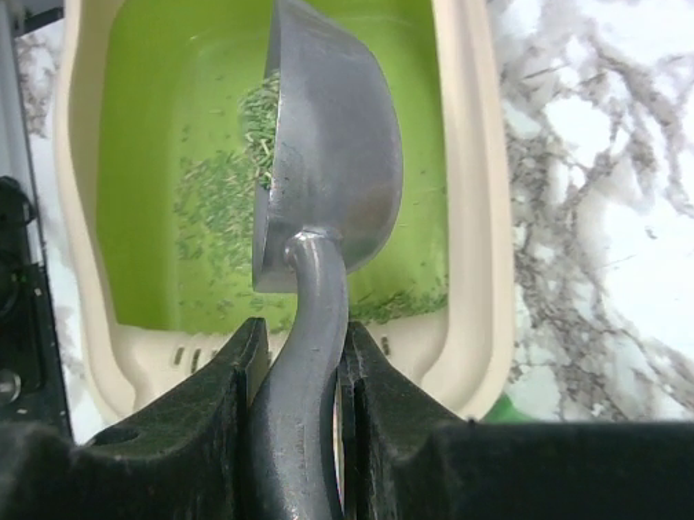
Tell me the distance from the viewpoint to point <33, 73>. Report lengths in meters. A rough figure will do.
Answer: 0.51
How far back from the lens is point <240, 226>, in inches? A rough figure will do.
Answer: 17
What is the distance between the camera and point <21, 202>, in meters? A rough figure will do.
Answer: 0.47
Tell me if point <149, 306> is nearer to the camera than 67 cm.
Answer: Yes
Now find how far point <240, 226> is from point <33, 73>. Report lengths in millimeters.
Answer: 274
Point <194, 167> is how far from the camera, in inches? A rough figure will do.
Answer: 18
